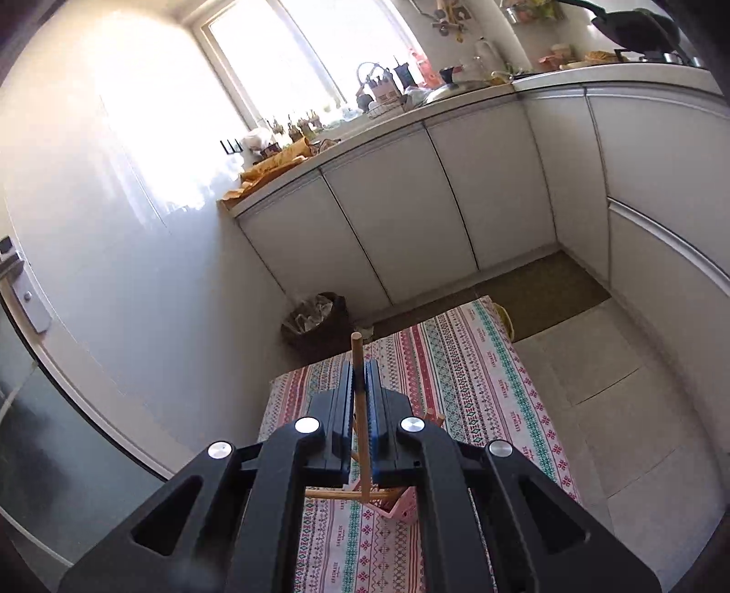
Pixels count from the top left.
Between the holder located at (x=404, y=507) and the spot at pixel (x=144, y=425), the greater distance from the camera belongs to the spot at pixel (x=144, y=425).
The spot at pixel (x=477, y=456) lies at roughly seven centimetres from the camera.
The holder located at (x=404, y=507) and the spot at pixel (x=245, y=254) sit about ninety-eight centimetres from each other.
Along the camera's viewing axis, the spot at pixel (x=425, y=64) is one hundred four centimetres out.
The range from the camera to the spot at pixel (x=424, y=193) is ninety-three centimetres.
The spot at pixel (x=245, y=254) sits one hundred one centimetres from the camera.
